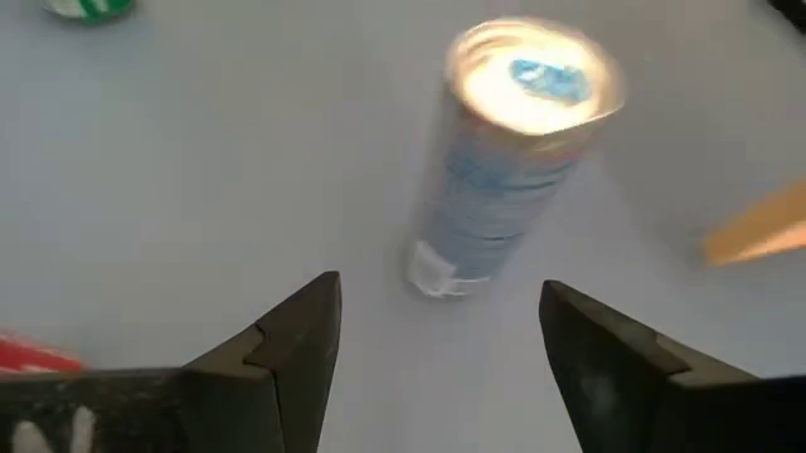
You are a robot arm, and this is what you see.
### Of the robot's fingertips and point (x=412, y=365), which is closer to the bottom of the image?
point (x=412, y=365)

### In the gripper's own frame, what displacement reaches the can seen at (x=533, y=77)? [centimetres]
right by 3.2 centimetres, up by 5.5 centimetres and forward by 5.0 centimetres

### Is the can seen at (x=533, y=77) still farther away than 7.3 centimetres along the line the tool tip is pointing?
no

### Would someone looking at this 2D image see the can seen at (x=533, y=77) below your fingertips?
no

